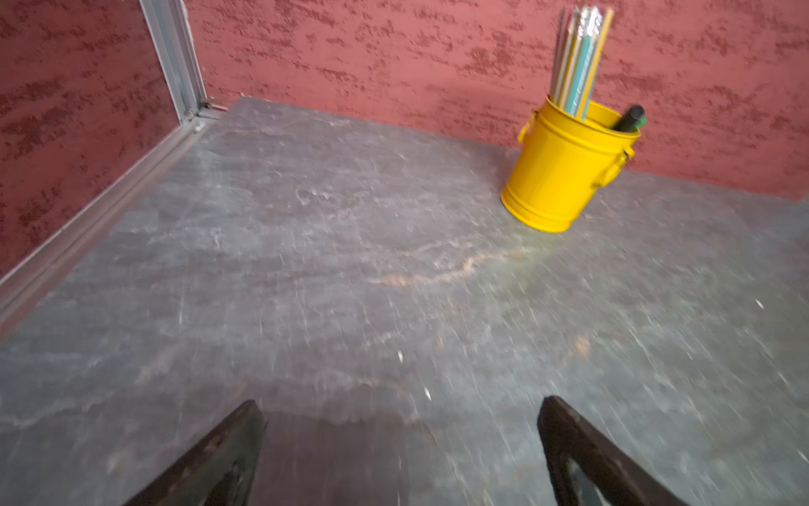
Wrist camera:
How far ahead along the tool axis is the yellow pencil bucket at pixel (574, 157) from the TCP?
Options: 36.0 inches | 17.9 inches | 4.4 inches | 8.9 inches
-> 8.9 inches
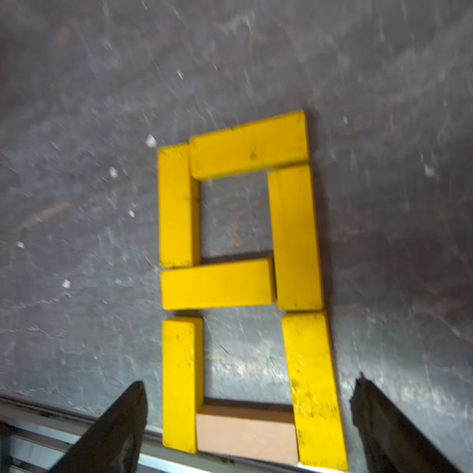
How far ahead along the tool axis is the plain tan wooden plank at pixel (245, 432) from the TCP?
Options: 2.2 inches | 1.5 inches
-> 2.2 inches
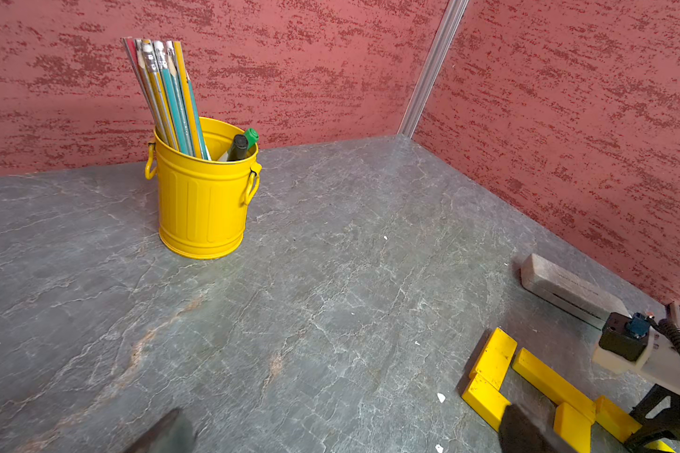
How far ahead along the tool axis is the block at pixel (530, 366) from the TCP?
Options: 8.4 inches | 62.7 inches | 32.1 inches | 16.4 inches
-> 8.4 inches
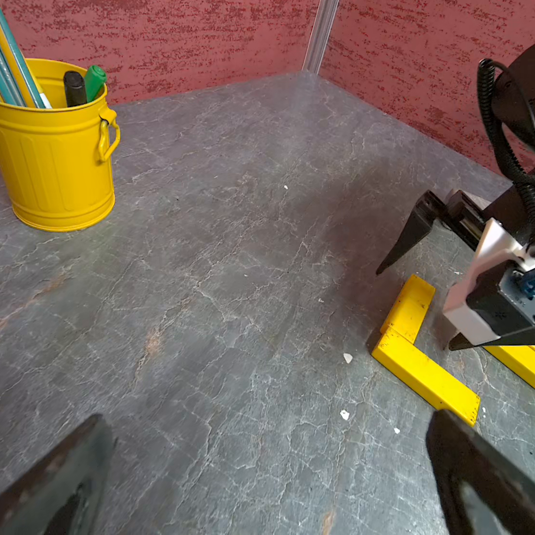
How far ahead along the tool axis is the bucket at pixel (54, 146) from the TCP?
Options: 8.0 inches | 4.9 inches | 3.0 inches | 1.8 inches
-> 8.0 inches
